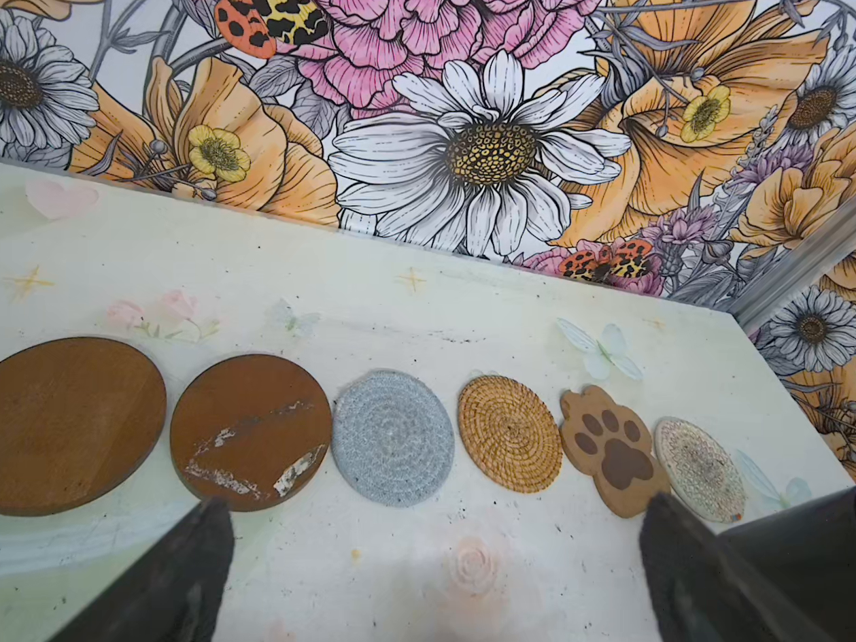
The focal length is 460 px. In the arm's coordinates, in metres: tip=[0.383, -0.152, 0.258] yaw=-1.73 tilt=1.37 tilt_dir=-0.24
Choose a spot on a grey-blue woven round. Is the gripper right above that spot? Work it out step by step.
Grey-blue woven round: pixel (392, 436)
Spot straight below the gripper: below the image
Error right in the image: about 0.059 m
Error up in the image: about 0.165 m
Image right, in the arm's axes = (cos(yaw), sin(yaw)) = (cos(-1.73), sin(-1.73)) = (-0.159, -0.987)
Image up, in the arm's axes = (-sin(yaw), cos(yaw)) = (0.987, -0.159)
Move = error right * image right + error up * image up = 0.059 * (-0.159, -0.987) + 0.165 * (0.987, -0.159) = (0.153, -0.084) m
New position = tip + move = (0.383, -0.152) + (0.153, -0.084) = (0.536, -0.236) m
Distance to move = sqrt(0.153^2 + (-0.084)^2) = 0.175 m
Lined up (within 0.02 m)? 0.175 >= 0.02, so no
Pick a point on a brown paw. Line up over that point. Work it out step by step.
Brown paw: pixel (613, 449)
Spot straight below the gripper: below the image
Error right in the image: about 0.287 m
Error up in the image: about 0.202 m
Image right, in the arm's axes = (cos(yaw), sin(yaw)) = (cos(-1.73), sin(-1.73)) = (-0.159, -0.987)
Image up, in the arm's axes = (-sin(yaw), cos(yaw)) = (0.987, -0.159)
Move = error right * image right + error up * image up = 0.287 * (-0.159, -0.987) + 0.202 * (0.987, -0.159) = (0.154, -0.315) m
New position = tip + move = (0.383, -0.152) + (0.154, -0.315) = (0.537, -0.467) m
Distance to move = sqrt(0.154^2 + (-0.315)^2) = 0.351 m
Already lined up (within 0.02 m)? 0.351 >= 0.02, so no
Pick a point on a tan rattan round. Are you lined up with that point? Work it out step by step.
Tan rattan round: pixel (508, 433)
Spot straight below the gripper: below the image
Error right in the image: about 0.169 m
Error up in the image: about 0.193 m
Image right, in the arm's axes = (cos(yaw), sin(yaw)) = (cos(-1.73), sin(-1.73)) = (-0.159, -0.987)
Image up, in the arm's axes = (-sin(yaw), cos(yaw)) = (0.987, -0.159)
Move = error right * image right + error up * image up = 0.169 * (-0.159, -0.987) + 0.193 * (0.987, -0.159) = (0.164, -0.197) m
New position = tip + move = (0.383, -0.152) + (0.164, -0.197) = (0.547, -0.349) m
Distance to move = sqrt(0.164^2 + (-0.197)^2) = 0.256 m
Lined up (within 0.02 m)? 0.256 >= 0.02, so no
